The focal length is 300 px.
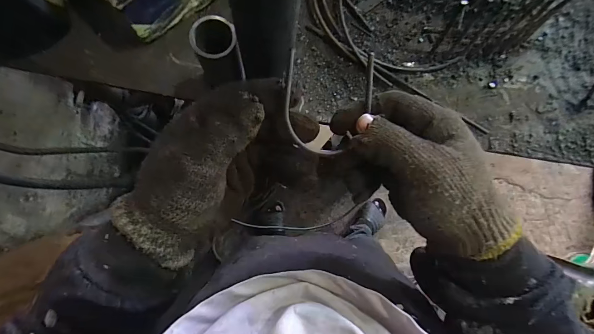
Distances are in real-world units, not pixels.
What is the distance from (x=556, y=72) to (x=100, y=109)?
101.3cm

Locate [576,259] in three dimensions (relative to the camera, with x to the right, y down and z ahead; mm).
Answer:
(1170, 386, 1267)

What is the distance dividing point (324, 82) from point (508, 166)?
4.264 ft

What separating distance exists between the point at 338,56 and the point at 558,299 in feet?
1.035

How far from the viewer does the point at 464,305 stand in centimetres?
21.9

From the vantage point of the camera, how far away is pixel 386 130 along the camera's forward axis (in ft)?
0.657

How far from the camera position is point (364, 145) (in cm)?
20.4

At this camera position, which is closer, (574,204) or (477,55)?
(477,55)

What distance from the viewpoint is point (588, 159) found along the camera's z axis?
37.4 cm

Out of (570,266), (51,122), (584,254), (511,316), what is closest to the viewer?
(511,316)

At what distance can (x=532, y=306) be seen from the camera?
0.663 feet

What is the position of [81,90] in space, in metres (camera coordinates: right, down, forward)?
(-0.560, -0.198, 0.787)

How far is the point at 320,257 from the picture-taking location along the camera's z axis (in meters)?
0.307

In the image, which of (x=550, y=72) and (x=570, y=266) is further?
(x=570, y=266)

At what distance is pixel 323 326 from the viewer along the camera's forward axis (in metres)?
0.203

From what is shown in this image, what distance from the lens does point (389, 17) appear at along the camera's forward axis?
0.394 metres

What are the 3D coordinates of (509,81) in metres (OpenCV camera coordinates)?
(0.271, -0.109, 0.387)

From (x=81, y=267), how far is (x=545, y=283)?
31.3cm

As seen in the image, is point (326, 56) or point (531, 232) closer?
point (326, 56)

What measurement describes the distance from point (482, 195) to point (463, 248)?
4.4 cm

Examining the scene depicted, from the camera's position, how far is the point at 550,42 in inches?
15.57

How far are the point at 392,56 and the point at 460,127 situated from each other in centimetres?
21.6

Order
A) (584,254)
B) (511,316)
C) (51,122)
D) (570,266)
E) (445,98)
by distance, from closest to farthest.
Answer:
(511,316) → (445,98) → (51,122) → (570,266) → (584,254)
